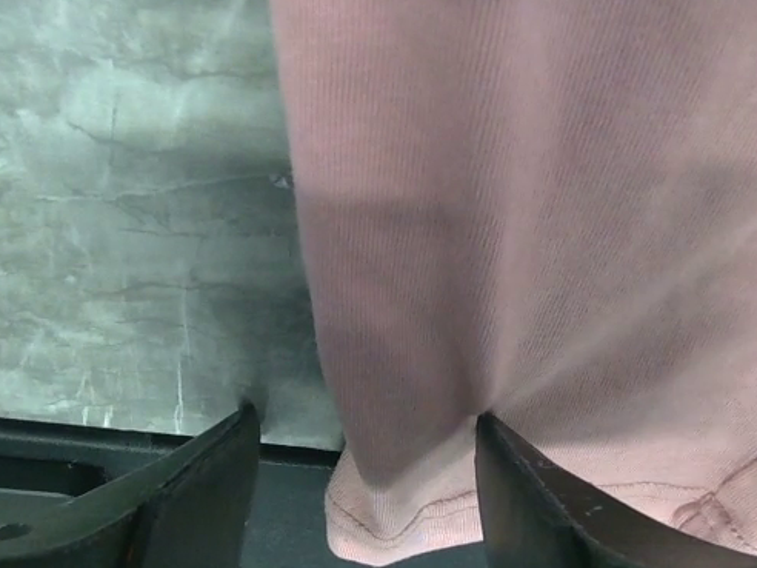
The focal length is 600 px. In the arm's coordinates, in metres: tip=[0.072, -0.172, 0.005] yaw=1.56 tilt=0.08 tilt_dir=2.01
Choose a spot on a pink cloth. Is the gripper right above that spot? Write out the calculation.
Pink cloth: pixel (593, 199)
Going straight down, the gripper lands at: (366, 424)
Gap right in the image ≈ 0.039 m
Gap up in the image ≈ 0.065 m
Image right, in the arm's axes = (cos(yaw), sin(yaw)) = (cos(1.56), sin(1.56)) = (0.011, 1.000)
Image up, in the arm's axes = (-sin(yaw), cos(yaw)) = (-1.000, 0.011)
Move = gap right × image right + gap up × image up = 0.039 × (0.011, 1.000) + 0.065 × (-1.000, 0.011) = (-0.065, 0.040) m
Goal = tip + move = (0.072, -0.172) + (-0.065, 0.040) = (0.007, -0.132) m
Length of the move = √((-0.065)² + 0.040²) = 0.076 m
Lined up (within 0.02 m)? 0.076 ≥ 0.02, so no
